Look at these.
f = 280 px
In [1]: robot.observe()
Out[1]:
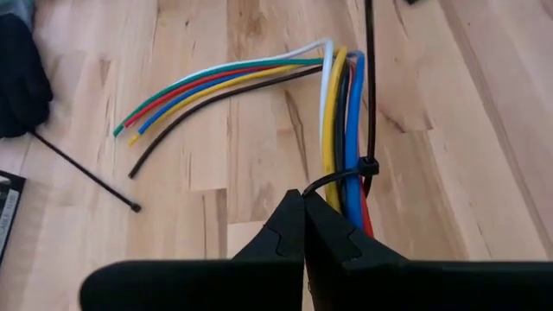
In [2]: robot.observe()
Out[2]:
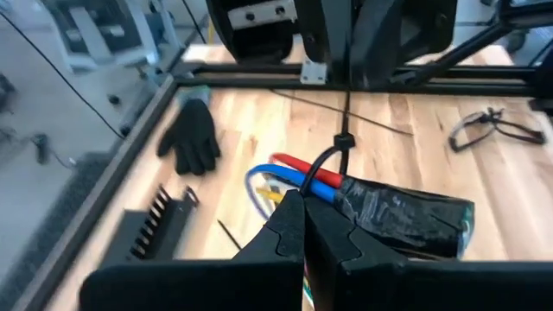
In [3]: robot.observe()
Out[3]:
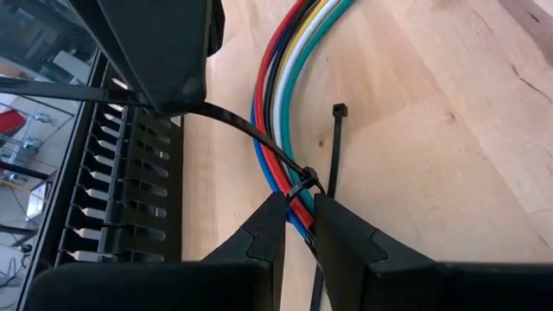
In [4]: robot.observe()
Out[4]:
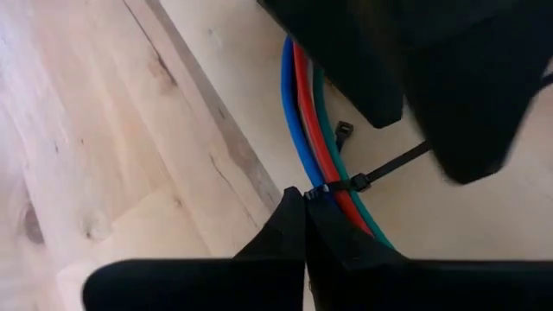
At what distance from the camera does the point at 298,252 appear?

2.4 inches

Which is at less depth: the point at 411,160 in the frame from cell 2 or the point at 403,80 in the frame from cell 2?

The point at 411,160 in the frame from cell 2

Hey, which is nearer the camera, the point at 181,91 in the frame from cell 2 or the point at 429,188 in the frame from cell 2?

The point at 429,188 in the frame from cell 2

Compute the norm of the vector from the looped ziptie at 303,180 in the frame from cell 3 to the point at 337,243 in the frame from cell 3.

2.3 inches

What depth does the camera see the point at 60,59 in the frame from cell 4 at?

7.3 inches

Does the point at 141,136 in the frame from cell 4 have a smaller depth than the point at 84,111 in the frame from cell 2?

Yes

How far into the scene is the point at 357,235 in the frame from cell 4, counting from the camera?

2.8 inches

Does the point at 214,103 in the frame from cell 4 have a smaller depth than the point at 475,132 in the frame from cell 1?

Yes

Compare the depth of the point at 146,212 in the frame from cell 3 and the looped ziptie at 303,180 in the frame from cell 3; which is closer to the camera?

The looped ziptie at 303,180 in the frame from cell 3

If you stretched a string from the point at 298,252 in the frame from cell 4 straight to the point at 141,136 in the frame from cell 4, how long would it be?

5.1 inches

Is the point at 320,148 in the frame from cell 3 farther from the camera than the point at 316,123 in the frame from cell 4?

Yes

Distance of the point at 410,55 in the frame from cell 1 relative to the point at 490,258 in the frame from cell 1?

7.1 inches

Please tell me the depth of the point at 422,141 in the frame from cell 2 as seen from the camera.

18.9 inches

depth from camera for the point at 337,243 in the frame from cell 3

3.1 inches

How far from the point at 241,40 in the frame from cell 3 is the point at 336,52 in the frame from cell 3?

4.0 inches

